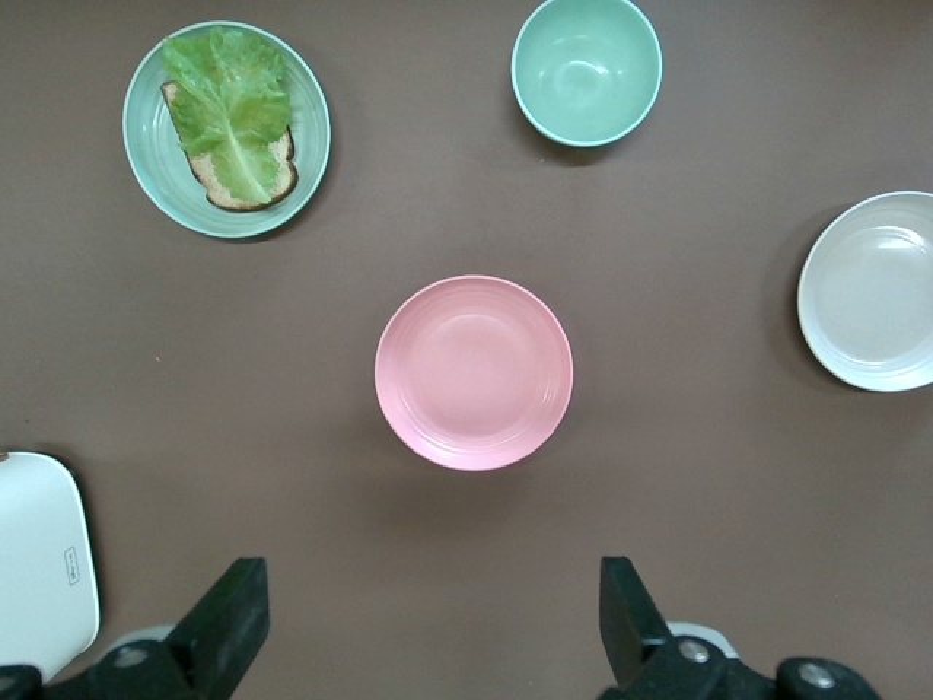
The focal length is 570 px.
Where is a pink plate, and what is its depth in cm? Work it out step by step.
Pixel: (474, 363)
Opposite edges: (375, 373), (572, 373)
Apparent size = 572 - 375 = 197 px
Real size ≈ 19.6 cm
Depth = focal length · real size / apparent size = 570 · 19.6 / 197 = 56.7 cm
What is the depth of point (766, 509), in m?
0.601
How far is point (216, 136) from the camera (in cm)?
53.2
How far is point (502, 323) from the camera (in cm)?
57.7
